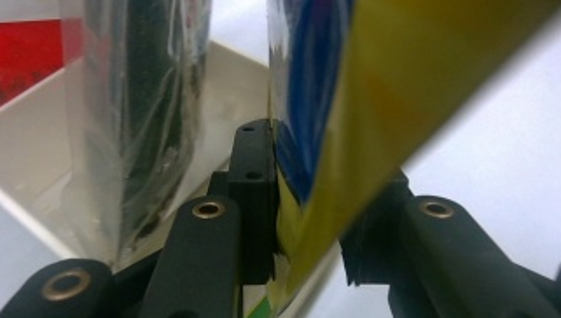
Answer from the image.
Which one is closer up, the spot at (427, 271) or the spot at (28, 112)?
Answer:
The spot at (427, 271) is in front.
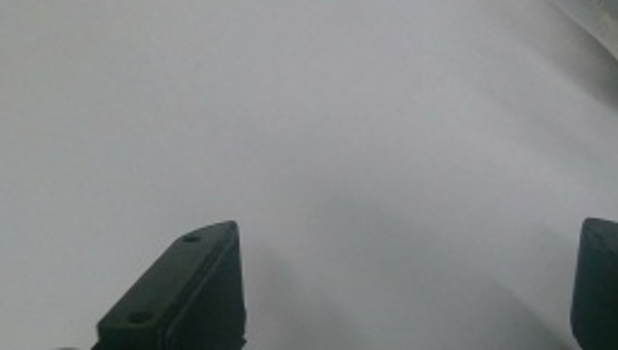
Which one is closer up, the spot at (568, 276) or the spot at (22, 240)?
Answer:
The spot at (568, 276) is in front.
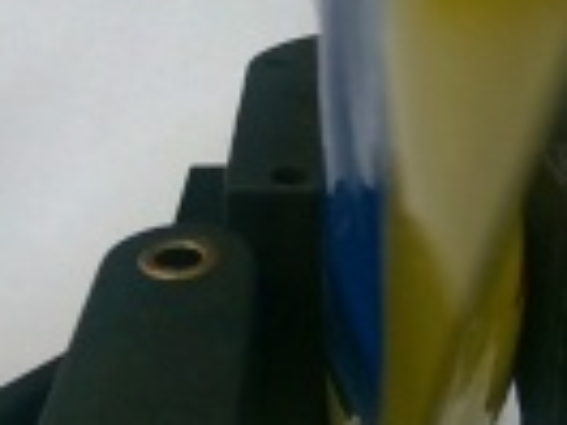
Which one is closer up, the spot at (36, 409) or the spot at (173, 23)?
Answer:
The spot at (36, 409) is in front.
